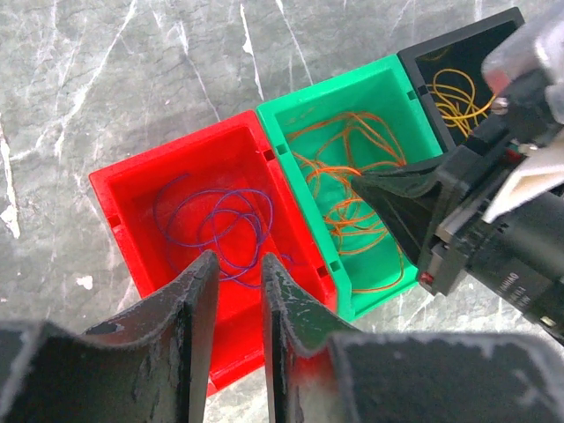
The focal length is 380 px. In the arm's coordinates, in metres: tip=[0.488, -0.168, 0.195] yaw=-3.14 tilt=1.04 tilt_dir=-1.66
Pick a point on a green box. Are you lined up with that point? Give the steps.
Green box: pixel (373, 90)
Spot straight below the gripper: (213, 264)
Offset right in the image ≈ 0.122 m
Offset up in the image ≈ 0.142 m
Image right, in the arm's axes = (cos(yaw), sin(yaw)) = (cos(-3.14), sin(-3.14)) = (-1.000, -0.002)
Image up, in the arm's axes = (-sin(yaw), cos(yaw)) = (0.002, -1.000)
Move = offset right × image right + offset up × image up = 0.122 × (-1.000, -0.002) + 0.142 × (0.002, -1.000) = (-0.122, -0.142) m
New position = tip + move = (0.488, -0.168) + (-0.122, -0.142) = (0.366, -0.310) m
Distance to move = √((-0.122)² + (-0.142)²) = 0.187 m
Lined up (within 0.02 m)? 0.187 ≥ 0.02, so no
